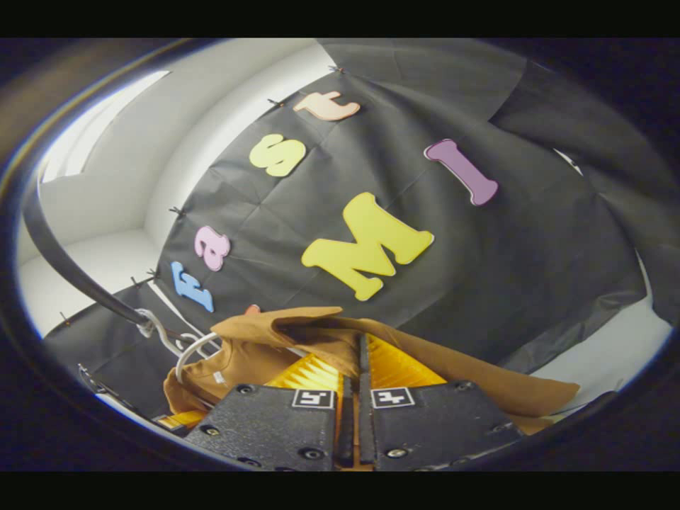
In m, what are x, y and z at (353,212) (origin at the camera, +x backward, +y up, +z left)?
(-0.622, 0.144, -0.037)

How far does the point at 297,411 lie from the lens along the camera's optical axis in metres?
0.056

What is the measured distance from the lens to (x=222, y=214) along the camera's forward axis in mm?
716

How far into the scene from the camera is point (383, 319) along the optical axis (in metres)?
0.768

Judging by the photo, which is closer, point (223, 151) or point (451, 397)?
point (451, 397)

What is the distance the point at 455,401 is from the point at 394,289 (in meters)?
0.672

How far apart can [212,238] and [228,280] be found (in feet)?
0.700

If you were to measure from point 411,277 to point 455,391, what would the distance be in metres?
0.636

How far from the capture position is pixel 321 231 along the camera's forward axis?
67.3 cm

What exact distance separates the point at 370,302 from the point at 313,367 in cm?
67.8

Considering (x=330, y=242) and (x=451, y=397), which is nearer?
(x=451, y=397)

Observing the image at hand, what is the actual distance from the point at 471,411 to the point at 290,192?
69.5cm

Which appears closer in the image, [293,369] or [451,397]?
[451,397]

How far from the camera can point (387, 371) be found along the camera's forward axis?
0.093 m

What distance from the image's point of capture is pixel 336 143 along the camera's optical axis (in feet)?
1.791

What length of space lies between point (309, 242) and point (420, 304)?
0.448 m

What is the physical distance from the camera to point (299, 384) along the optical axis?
0.274 ft

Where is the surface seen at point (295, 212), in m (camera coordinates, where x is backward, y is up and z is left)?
(-0.665, 0.154, 0.142)

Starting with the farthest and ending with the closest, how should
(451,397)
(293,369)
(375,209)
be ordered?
1. (375,209)
2. (293,369)
3. (451,397)

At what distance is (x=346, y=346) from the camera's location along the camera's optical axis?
122 mm

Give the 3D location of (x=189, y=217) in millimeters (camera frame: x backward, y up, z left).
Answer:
(-732, 204, 657)

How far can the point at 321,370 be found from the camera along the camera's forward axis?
97 millimetres

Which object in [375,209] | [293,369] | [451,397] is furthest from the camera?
[375,209]
